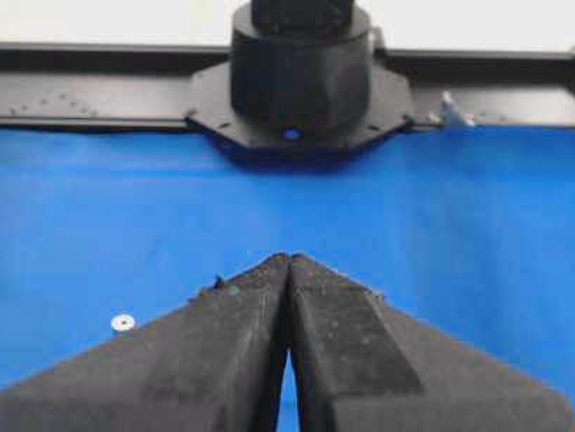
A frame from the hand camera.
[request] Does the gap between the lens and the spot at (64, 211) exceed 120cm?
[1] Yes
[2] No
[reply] 2
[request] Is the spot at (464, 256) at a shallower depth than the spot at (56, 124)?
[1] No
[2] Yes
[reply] 2
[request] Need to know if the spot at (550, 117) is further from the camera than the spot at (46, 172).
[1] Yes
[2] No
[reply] 1
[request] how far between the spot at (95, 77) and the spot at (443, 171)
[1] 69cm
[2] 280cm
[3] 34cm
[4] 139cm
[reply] 3
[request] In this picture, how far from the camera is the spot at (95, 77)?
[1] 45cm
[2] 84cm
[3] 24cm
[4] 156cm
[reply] 2
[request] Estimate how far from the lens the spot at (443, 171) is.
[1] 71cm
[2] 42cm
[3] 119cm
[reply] 1
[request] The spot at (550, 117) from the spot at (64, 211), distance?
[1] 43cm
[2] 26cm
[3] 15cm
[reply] 1
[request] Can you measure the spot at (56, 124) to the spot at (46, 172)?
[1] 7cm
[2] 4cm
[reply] 1
